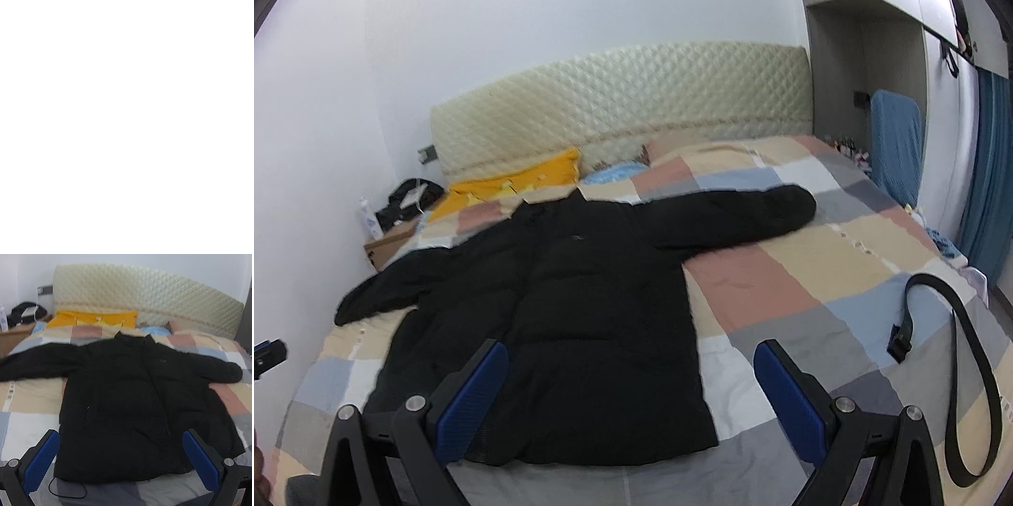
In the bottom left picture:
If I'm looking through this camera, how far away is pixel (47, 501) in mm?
205
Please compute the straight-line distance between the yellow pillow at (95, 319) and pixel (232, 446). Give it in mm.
1021
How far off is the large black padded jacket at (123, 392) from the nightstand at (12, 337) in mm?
1008
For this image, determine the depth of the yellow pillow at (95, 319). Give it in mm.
951
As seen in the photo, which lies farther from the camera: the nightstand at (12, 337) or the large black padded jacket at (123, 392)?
nightstand
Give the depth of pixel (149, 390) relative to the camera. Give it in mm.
482
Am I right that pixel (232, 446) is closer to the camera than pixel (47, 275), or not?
Yes.
